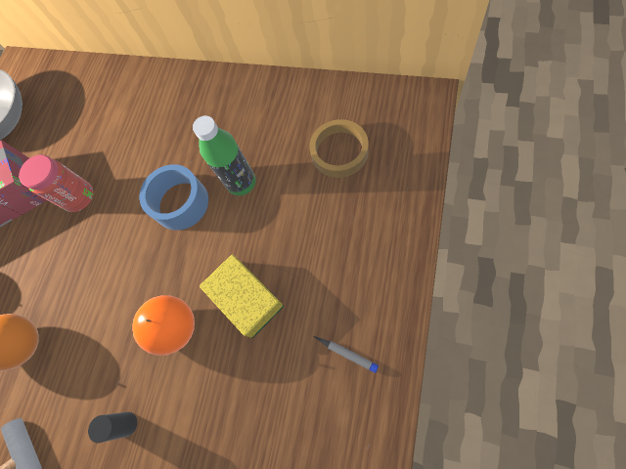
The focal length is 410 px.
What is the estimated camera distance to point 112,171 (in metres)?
0.74

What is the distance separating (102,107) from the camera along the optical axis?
790mm

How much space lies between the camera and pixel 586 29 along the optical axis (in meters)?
1.53

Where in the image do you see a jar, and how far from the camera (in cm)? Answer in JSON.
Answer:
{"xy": [56, 183], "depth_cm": 64.2}

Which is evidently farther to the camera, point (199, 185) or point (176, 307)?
point (199, 185)

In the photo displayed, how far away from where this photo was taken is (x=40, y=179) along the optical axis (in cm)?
62.6

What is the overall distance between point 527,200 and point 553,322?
1.286 feet

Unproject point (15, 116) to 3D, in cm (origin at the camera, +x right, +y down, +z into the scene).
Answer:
(-55.0, -21.8, 76.2)

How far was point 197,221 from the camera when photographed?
26.68 inches

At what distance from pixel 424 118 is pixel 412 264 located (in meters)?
0.25

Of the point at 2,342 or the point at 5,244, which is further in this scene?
the point at 5,244

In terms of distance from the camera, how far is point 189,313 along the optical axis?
584 mm

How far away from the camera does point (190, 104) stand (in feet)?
2.51

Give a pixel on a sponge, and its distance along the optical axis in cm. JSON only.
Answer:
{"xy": [242, 296], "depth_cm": 58.5}

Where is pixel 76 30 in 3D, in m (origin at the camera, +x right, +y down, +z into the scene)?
(-0.451, -0.390, 0.789)

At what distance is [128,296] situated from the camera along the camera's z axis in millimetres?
653

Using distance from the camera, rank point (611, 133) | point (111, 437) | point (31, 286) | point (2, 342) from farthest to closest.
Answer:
point (611, 133) → point (31, 286) → point (2, 342) → point (111, 437)

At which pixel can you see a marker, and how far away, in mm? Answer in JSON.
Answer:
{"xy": [349, 355], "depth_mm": 567}

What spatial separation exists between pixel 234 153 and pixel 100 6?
1.313 ft

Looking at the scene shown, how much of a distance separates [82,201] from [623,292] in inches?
55.79
